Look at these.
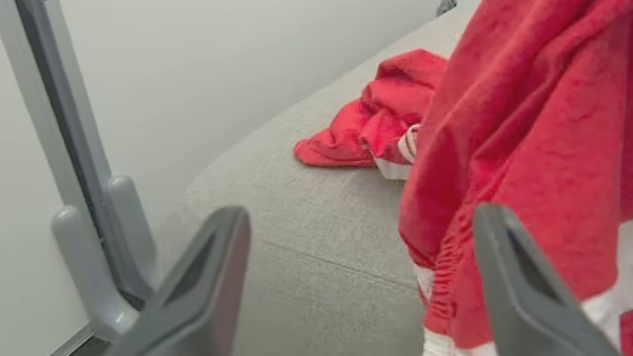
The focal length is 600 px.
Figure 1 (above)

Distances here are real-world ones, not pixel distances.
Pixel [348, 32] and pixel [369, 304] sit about 0.879 meters from each other.
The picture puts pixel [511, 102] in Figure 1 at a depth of 0.197 meters.
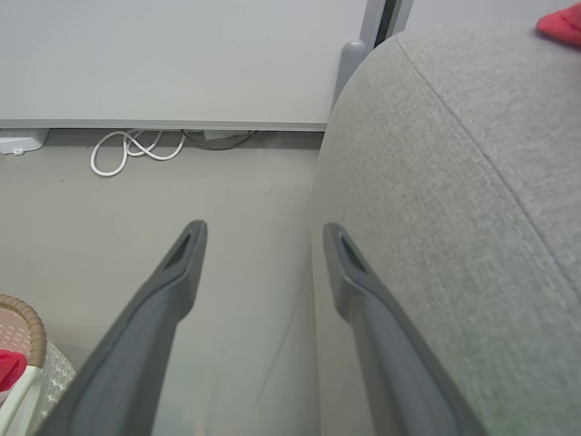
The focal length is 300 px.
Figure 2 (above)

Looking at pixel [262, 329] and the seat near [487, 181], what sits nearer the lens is the seat near [487, 181].
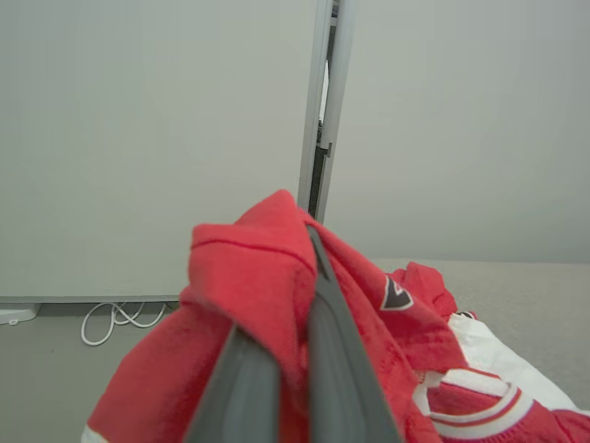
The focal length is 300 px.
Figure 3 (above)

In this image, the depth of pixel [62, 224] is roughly 0.687 meters.
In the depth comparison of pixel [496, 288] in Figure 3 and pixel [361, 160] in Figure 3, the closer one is pixel [496, 288] in Figure 3.
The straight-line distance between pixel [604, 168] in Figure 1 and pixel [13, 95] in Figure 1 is 0.644 meters.
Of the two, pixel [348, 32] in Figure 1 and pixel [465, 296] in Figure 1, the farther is pixel [348, 32] in Figure 1.
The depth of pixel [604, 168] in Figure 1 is 0.177 meters.
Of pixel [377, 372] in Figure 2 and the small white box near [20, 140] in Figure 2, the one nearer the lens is pixel [377, 372] in Figure 2.
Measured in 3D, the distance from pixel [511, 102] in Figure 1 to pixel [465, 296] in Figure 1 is 0.067 meters.
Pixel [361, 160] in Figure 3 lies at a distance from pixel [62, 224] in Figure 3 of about 0.719 meters.
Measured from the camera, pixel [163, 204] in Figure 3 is 0.703 meters away.
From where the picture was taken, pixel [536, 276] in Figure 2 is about 0.098 meters away.
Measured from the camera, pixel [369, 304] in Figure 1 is 0.400 meters away.
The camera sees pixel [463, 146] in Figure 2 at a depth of 0.144 meters.
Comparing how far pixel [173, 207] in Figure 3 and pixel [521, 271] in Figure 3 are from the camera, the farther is pixel [173, 207] in Figure 3.
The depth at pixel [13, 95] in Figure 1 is 0.666 meters.
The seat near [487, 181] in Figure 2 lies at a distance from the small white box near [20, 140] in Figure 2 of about 0.857 meters.
